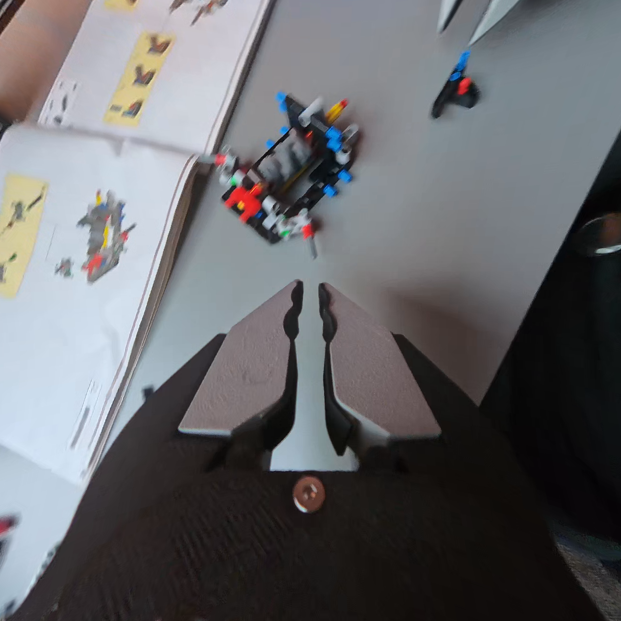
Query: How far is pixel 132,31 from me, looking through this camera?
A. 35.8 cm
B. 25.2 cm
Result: B.
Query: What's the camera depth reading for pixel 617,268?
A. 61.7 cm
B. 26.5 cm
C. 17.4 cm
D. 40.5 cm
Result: C.
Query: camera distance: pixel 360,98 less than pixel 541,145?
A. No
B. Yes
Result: A.
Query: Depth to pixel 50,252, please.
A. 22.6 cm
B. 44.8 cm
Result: A.
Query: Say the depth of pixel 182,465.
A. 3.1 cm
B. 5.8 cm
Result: B.
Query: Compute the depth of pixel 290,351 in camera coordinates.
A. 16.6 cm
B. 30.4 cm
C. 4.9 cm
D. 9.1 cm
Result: D.
